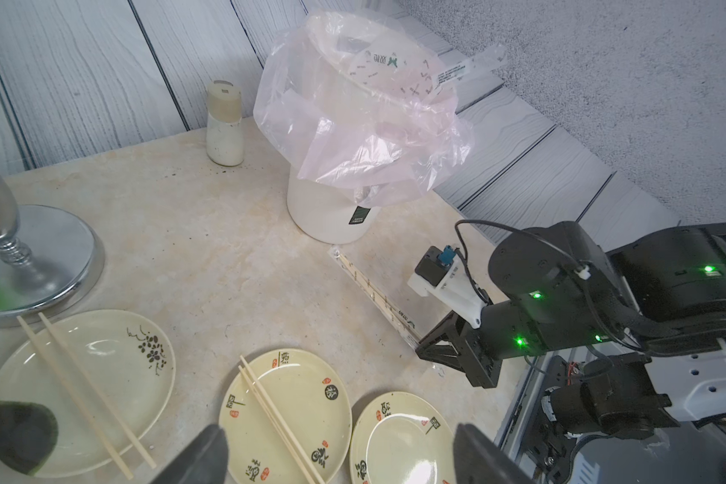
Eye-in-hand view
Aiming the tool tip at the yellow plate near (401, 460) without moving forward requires 8.3 cm right and 26.0 cm down.
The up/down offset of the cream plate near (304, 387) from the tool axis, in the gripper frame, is 19.3 cm down.
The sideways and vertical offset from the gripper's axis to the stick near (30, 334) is 30.6 cm left and 9.5 cm down.
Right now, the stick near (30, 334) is 36.3 cm from the gripper tips.
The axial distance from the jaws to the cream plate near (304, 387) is 19.5 cm.
